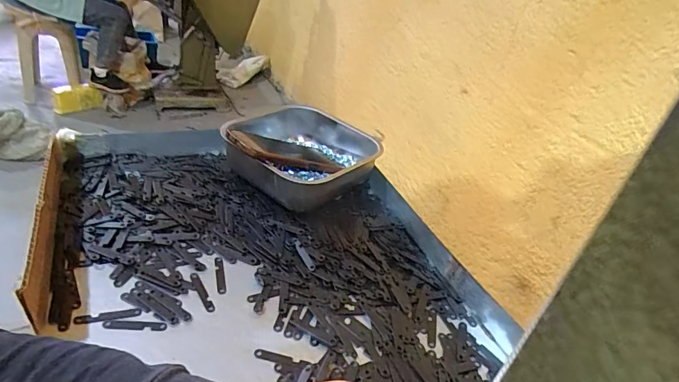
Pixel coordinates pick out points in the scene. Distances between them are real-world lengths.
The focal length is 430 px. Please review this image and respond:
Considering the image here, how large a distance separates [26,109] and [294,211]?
244.0 cm

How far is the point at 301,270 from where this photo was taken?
18.41 inches

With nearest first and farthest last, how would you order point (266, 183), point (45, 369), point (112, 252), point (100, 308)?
1. point (45, 369)
2. point (100, 308)
3. point (112, 252)
4. point (266, 183)

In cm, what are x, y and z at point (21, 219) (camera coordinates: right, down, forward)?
(-123.0, 11.1, 166.1)

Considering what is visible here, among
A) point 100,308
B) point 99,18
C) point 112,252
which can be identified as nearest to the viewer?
point 100,308

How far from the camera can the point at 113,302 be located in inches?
15.55

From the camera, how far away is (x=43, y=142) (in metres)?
1.852

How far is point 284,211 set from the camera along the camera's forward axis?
21.15 inches

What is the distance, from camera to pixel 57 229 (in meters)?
0.444

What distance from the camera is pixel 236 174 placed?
1.909ft

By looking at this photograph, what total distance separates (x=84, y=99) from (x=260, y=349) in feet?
8.077

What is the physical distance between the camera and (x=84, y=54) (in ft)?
7.712

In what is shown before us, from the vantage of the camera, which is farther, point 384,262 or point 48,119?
point 48,119

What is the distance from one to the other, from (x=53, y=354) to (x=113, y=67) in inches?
100.43

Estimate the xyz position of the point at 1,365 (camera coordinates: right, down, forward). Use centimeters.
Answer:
(-19.8, 10.2, 25.2)

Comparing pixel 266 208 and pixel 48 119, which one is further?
pixel 48 119

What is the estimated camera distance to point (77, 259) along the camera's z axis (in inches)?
16.73

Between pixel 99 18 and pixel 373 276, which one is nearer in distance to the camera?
pixel 373 276

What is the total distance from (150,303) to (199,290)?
4.4cm

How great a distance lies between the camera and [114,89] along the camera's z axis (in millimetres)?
2355

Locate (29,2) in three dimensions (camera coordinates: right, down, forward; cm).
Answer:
(-146.8, -89.4, 203.5)

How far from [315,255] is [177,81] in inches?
91.75

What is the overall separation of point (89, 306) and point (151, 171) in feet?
0.716
